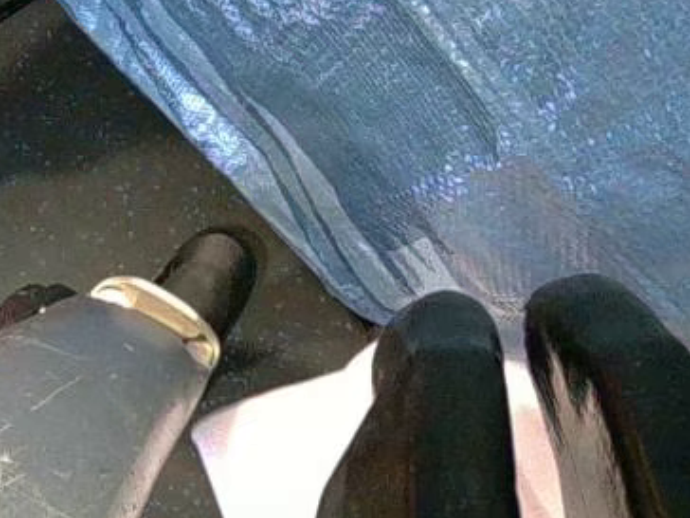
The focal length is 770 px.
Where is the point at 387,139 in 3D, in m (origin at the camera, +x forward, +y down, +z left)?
(0.225, -0.034, -0.013)

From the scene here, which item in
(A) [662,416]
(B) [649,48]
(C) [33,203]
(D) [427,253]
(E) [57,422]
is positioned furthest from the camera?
(C) [33,203]

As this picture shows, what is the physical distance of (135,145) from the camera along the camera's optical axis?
0.646 m

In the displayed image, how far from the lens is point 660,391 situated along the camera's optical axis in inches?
2.62

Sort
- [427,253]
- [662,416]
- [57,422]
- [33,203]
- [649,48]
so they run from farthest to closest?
1. [33,203]
2. [427,253]
3. [57,422]
4. [649,48]
5. [662,416]

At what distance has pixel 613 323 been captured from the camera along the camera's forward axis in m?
0.078

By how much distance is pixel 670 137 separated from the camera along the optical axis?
156mm

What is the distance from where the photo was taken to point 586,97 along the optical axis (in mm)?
163

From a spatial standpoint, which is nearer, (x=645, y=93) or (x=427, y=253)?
(x=645, y=93)

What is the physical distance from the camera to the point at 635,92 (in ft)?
0.505

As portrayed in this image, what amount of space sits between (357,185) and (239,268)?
0.402 metres

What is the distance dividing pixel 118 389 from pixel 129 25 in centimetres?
17.7

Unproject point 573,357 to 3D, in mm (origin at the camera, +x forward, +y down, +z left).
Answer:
(78, 10, -24)

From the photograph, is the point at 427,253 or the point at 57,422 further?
the point at 427,253

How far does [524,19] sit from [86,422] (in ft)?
0.528

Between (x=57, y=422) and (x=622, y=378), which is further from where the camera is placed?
(x=57, y=422)

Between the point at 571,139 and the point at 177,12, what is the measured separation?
0.158 meters

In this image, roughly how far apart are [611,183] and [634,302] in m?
0.099

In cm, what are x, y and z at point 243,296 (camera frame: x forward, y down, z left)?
(66.2, 3.3, 8.5)

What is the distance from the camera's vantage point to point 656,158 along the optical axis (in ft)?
0.531

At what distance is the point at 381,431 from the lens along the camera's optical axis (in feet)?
0.227

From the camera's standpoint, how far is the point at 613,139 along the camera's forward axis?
6.54 inches

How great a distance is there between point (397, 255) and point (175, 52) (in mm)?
123
